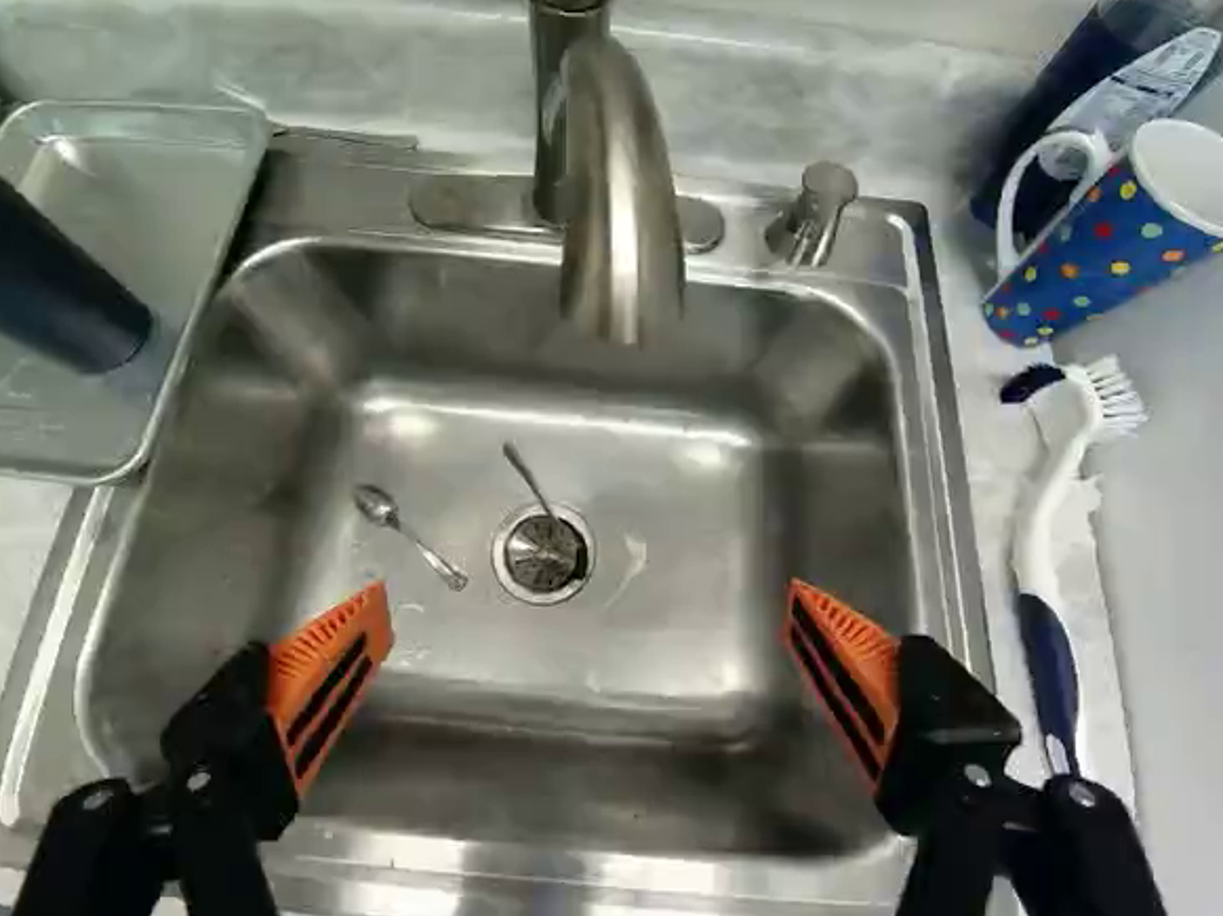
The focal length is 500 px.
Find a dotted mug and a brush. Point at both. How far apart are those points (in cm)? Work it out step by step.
Dotted mug: at (1150, 211), depth ≈ 27.6 cm
Brush: at (1091, 405), depth ≈ 34.1 cm
Gap in the image plane ≈ 10.6 cm
Depth gap = 34.1 - 27.6 = 6.5 cm
Distance = √(gap in the image plane² + depth gap²) = √(10.6² + 6.5²) = 12.4 cm
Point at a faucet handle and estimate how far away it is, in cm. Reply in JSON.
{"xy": [800, 236], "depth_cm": 40.6}
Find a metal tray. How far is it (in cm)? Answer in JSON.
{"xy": [146, 184], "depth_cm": 41.3}
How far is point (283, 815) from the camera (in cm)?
12.0
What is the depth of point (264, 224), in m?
0.407
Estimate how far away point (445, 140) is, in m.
0.442
